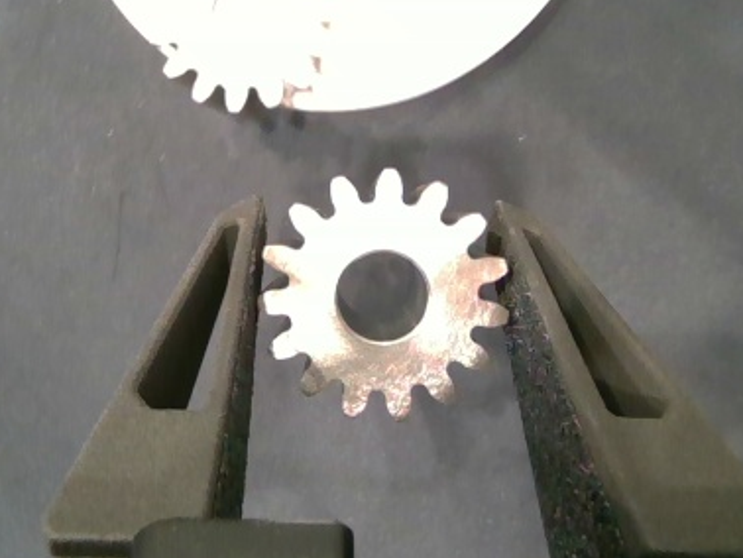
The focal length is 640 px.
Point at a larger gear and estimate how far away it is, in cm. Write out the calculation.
Location: (382, 224)
Edge pixels: (385, 169), (385, 401)
Apparent size = 401 - 169 = 232 px
Real size ≈ 3.9 cm
Distance from the camera = focal length · real size / apparent size = 640 · 3.9 / 232 = 10.8 cm
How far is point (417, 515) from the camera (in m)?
0.184
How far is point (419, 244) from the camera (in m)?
0.107
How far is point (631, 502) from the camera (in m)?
0.066
